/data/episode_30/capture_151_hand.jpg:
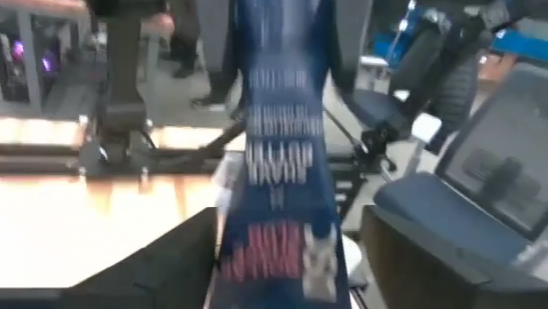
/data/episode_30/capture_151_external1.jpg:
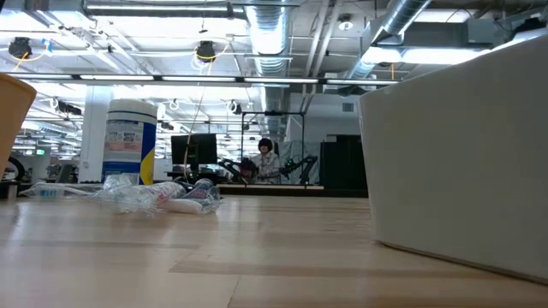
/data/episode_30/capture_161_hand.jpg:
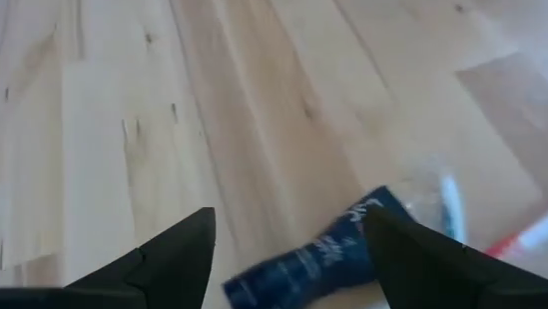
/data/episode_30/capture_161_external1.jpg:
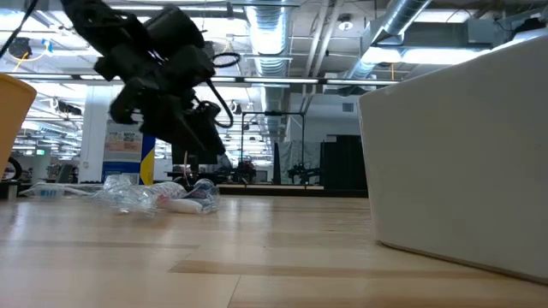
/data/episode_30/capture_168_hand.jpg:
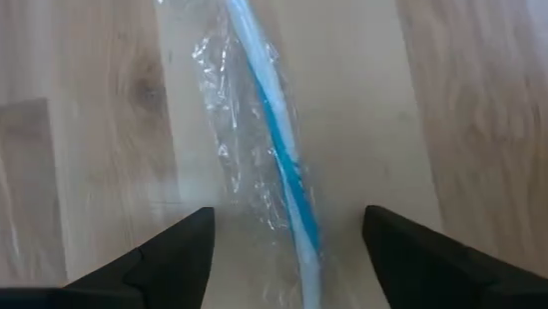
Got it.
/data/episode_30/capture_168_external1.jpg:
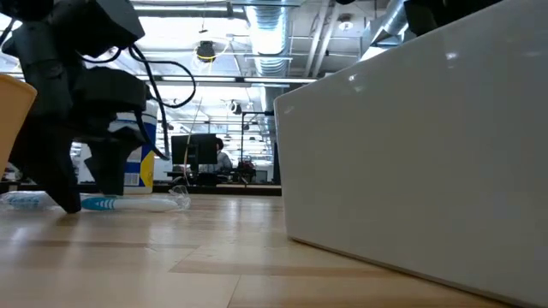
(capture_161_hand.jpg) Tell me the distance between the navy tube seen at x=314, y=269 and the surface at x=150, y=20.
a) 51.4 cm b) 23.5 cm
b) 23.5 cm
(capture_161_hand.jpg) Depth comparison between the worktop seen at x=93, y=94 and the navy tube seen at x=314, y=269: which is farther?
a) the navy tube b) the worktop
b) the worktop
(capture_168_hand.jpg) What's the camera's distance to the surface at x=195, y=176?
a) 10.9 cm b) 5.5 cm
a) 10.9 cm
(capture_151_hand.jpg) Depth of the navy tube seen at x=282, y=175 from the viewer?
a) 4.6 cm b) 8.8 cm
b) 8.8 cm
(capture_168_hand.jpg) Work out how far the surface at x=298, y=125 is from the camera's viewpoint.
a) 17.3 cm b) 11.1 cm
b) 11.1 cm
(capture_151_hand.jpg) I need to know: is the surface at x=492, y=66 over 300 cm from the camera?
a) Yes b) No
a) Yes
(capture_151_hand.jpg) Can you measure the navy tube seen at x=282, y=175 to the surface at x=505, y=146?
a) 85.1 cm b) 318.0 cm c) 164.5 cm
c) 164.5 cm
